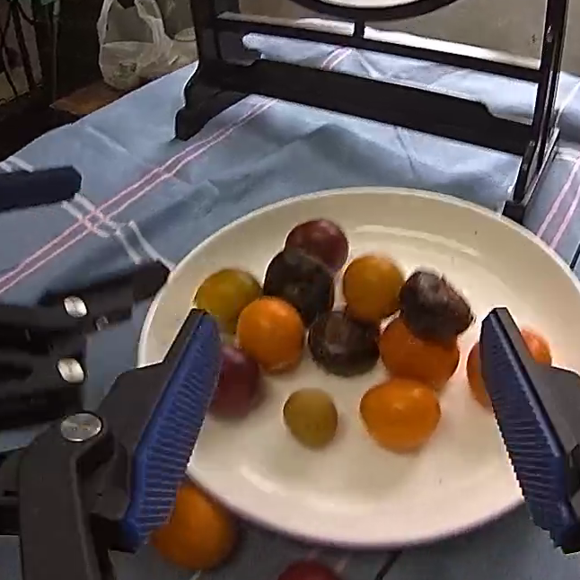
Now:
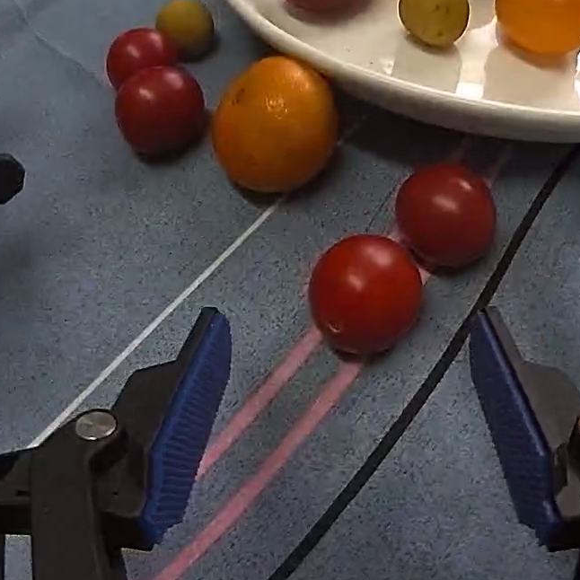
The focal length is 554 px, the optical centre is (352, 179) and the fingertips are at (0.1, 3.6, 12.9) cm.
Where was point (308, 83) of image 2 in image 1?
[211, 511]
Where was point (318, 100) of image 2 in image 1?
[218, 520]
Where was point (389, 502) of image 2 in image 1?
out of view
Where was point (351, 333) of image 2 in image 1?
out of view
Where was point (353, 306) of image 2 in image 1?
out of view
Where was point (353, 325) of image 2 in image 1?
out of view
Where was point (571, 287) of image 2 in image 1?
out of view
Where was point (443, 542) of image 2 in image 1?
out of view
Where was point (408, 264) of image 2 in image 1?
out of view
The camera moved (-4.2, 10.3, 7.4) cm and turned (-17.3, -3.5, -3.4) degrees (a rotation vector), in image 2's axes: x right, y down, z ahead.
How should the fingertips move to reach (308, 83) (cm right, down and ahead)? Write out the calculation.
Match in image 1: (211, 511)
Lens distortion: too large to triangulate
Depth by eye ≈ 16.4 cm
Right of the camera = (x - centre x) · depth / focal length = (308 - 352) · 16.4 / 554 = -1.3 cm
Down from the camera = (y - centre y) · depth / focal length = (83 - 179) · 16.4 / 554 = -2.8 cm
From the fingertips = (right, down, depth) - fingertips = (-1.3, -2.8, 16.4) - (0.1, 3.6, 12.9) = (-1.4, -6.4, 3.5) cm
Between the fingers? no
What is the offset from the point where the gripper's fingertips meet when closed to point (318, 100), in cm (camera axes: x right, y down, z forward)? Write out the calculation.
Match in image 1: (218, 520)
Lens distortion: too large to triangulate
Depth by eye ≈ 16.4 cm
Right of the camera = (x - centre x) · depth / focal length = (318 - 352) · 16.4 / 554 = -1.0 cm
Down from the camera = (y - centre y) · depth / focal length = (100 - 179) · 16.4 / 554 = -2.3 cm
From the fingertips = (right, down, depth) - fingertips = (-1.0, -2.3, 16.4) - (0.1, 3.6, 12.9) = (-1.1, -5.9, 3.5) cm
Between the fingers? no
